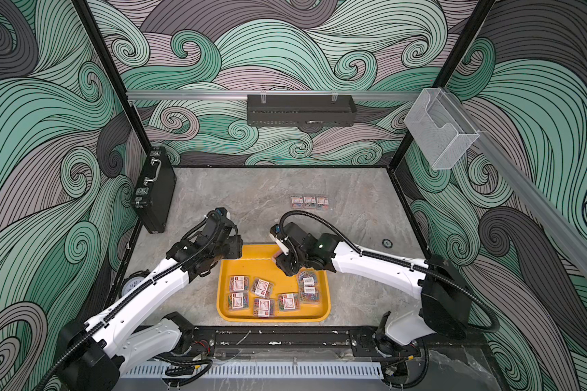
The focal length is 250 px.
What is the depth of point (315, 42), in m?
0.841
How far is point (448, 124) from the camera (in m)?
0.776
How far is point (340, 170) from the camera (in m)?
1.230
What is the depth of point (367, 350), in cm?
73.4
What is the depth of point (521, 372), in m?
0.656
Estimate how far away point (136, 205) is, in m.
0.838
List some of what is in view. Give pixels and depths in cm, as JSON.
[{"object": "paper clip box four", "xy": [237, 284], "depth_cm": 84.1}, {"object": "paper clip box five", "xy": [263, 288], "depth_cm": 82.7}, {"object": "paper clip box three", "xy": [309, 202], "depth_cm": 107.1}, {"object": "paper clip box six", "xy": [235, 300], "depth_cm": 80.6}, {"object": "paper clip box ten", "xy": [308, 294], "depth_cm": 82.2}, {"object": "black briefcase with metal handle", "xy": [151, 200], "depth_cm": 86.4}]
